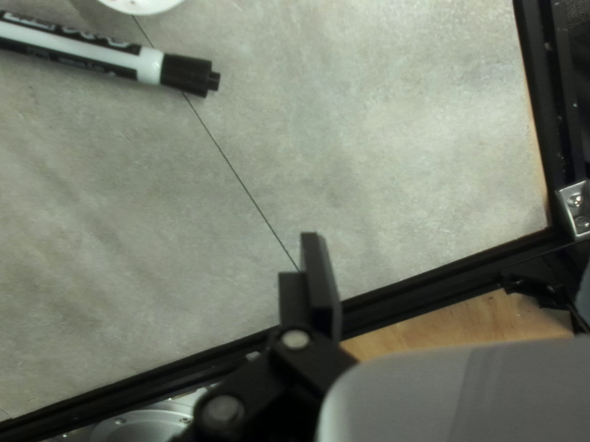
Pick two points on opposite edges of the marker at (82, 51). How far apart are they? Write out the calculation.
Real size ≈ 1.6 cm
Endpoints: (79, 67), (87, 32)
Size in pixels = √((87 - 79)² + (67 - 32)²) = 36 px
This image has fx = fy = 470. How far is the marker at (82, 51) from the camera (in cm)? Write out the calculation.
Depth = focal length × real size / size in pixels = 470 × 1.6 / 36 = 20.9 cm
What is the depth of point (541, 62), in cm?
24.3
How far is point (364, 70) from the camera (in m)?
0.24
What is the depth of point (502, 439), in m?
0.07
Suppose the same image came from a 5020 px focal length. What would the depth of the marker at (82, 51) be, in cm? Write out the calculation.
Depth = focal length × real size / size in pixels = 5020 × 1.6 / 36 = 223.1 cm
